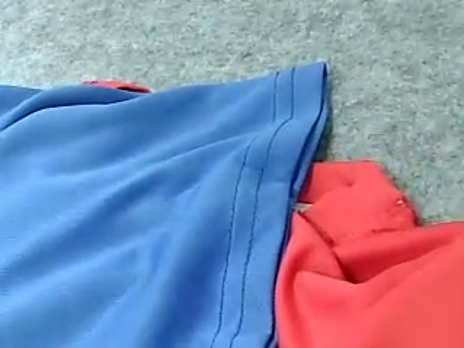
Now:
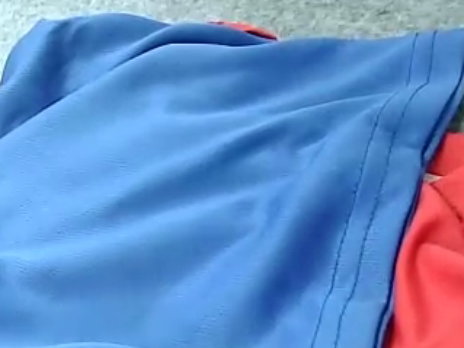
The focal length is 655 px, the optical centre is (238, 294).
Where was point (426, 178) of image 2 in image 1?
[298, 207]
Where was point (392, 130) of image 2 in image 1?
[259, 167]
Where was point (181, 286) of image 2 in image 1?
[75, 343]
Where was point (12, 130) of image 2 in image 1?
out of view
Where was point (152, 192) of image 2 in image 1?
[37, 256]
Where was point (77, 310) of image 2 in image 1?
out of view
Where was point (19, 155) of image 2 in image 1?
out of view
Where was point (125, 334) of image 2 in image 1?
out of view
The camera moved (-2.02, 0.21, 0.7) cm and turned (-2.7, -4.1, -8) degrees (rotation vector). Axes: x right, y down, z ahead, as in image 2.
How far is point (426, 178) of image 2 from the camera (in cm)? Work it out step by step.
Same point in image 1: (298, 207)
Lens distortion: small
Corrected for the turn = (298, 207) rotated by (2.7, 4.1, 8) degrees = (360, 187)
Disparity in x = 360 - 426 = -66 px
Pixels from centre = 360 - 238 = 122 px
Depth = (focal length * move right - pixels from centre * move ahead) / disparity = (655 * (-2.02) - 122 * 0.7) / (-66) = (-1323.1 - 85.4) / (-66) = -1408.5 / (-66) = 21.3 cm
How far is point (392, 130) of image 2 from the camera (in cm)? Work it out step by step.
Same point in image 1: (259, 167)
Lens distortion: small
Corrected for the turn = (259, 167) rotated by (2.7, 4.1, 8) degrees = (326, 141)
Disparity in x = 326 - 392 = -66 px
Pixels from centre = 326 - 238 = 88 px
Depth = (focal length * move right - pixels from centre * move ahead) / disparity = (655 * (-2.02) - 88 * 0.7) / (-66) = (-1323.1 - 61.6) / (-66) = -1384.7 / (-66) = 21.0 cm
